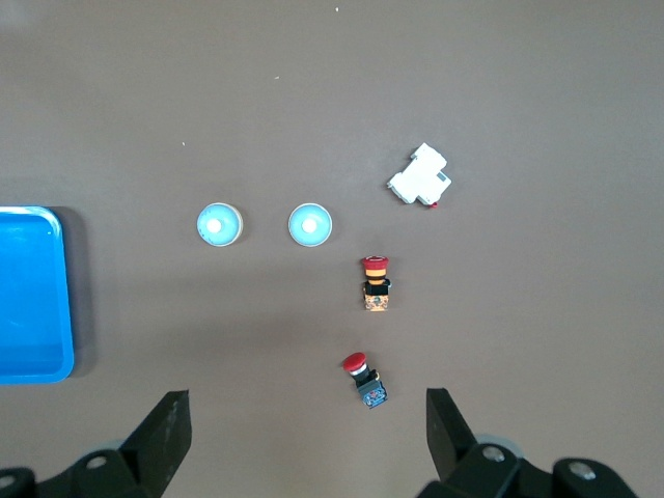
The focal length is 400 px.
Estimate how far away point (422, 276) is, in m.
0.605
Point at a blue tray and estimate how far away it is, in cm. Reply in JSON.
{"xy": [35, 322], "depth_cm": 61.2}
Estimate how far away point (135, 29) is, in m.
0.571
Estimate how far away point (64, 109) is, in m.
0.583
